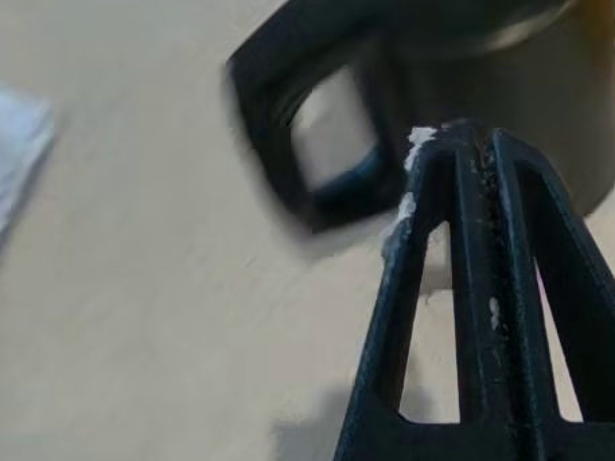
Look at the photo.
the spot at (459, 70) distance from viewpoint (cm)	31.5
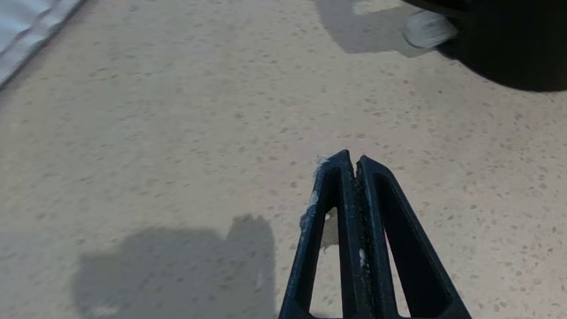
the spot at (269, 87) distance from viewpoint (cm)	30.8
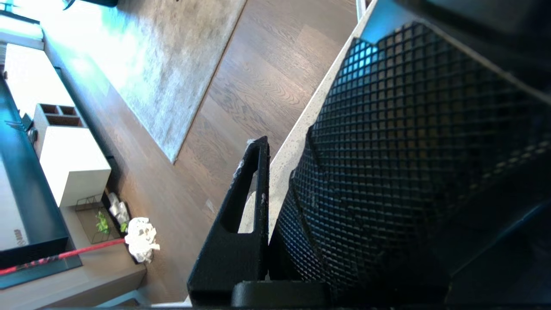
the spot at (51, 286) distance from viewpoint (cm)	195.7
